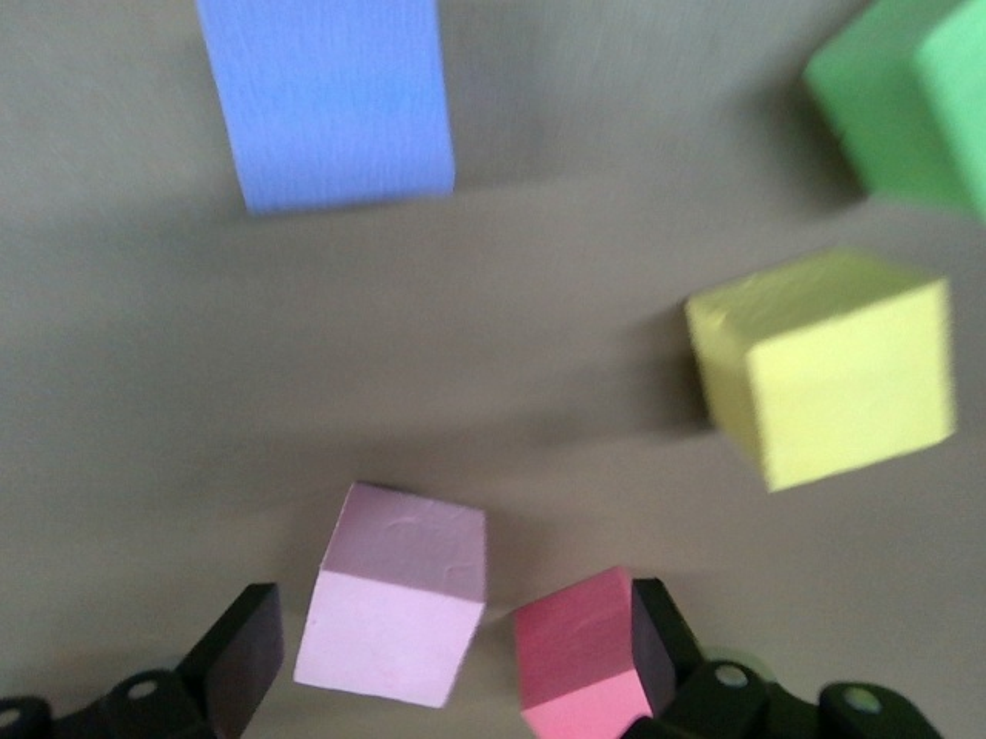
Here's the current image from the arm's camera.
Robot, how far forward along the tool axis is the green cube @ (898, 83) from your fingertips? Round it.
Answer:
The along-axis distance from the fingertips to the green cube @ (898, 83) works out to 2 centimeters.
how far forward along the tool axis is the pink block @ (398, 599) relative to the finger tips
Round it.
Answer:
The along-axis distance from the fingertips to the pink block @ (398, 599) works out to 5 centimeters.
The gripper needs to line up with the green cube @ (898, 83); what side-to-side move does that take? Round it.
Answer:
In the left-right direction, the green cube @ (898, 83) is displaced from the claw by 13 centimeters to the right.
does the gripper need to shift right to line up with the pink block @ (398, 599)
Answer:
no
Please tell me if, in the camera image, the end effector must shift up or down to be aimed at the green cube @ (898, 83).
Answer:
For pointing at the green cube @ (898, 83), the required shift in the wrist image is up.
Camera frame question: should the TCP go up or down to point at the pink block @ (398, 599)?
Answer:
To point straight at the pink block @ (398, 599), the robot's hand shifts in its camera picture down.
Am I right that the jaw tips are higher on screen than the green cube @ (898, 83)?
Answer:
No.
